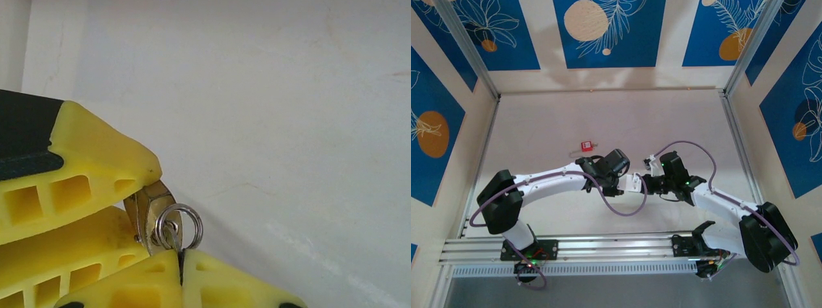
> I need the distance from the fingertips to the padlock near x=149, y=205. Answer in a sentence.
The Euclidean distance from the gripper fingertips to the padlock near x=149, y=205 is 2.1 centimeters.
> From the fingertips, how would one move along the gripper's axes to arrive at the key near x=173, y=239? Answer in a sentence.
To land the fingertips on the key near x=173, y=239, translate the gripper 0.3 centimeters left, 0.4 centimeters up and 0.8 centimeters forward.
